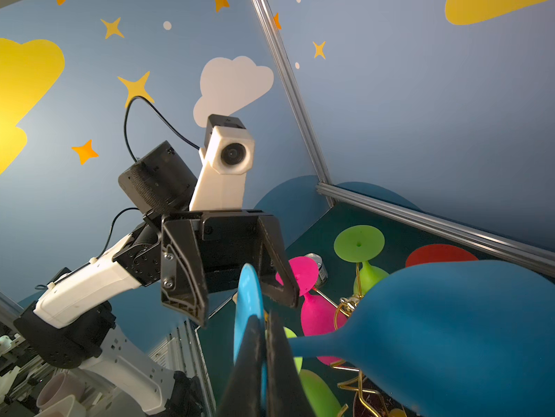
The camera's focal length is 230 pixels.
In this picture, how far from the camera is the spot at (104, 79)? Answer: Approx. 55.7 centimetres
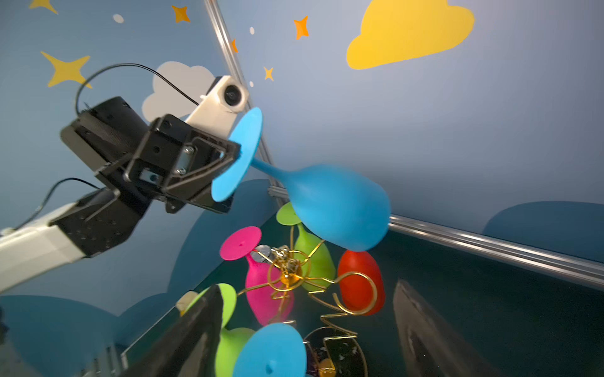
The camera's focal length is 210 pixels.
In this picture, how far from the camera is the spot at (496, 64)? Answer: Approx. 37.8 centimetres
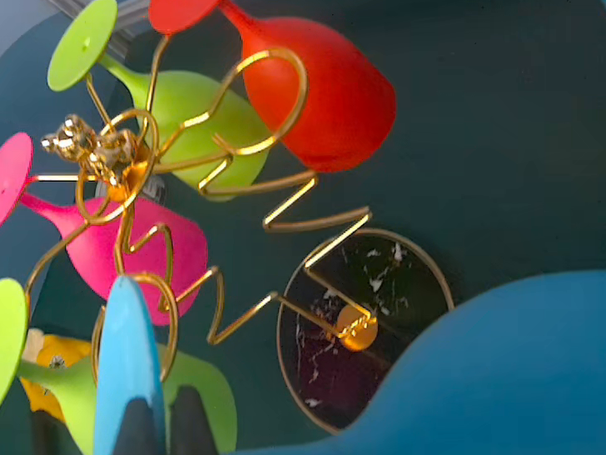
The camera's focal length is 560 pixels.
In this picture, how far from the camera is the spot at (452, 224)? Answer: Approx. 52.1 centimetres
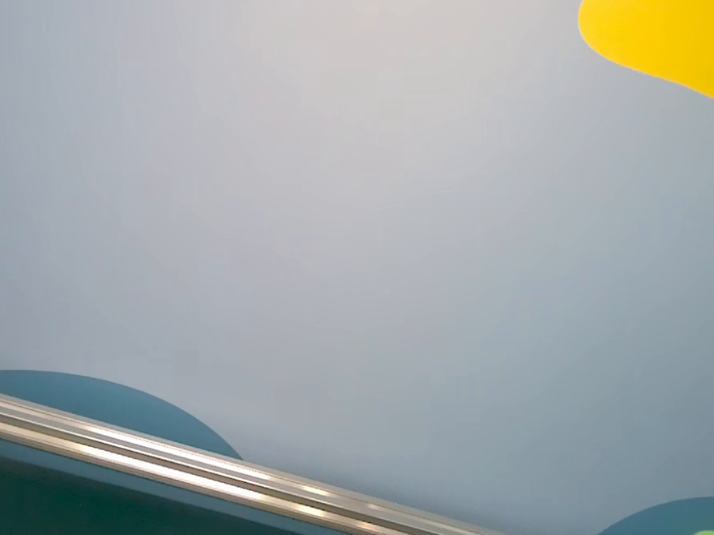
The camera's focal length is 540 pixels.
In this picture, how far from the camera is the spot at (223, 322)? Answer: Approx. 49.1 centimetres
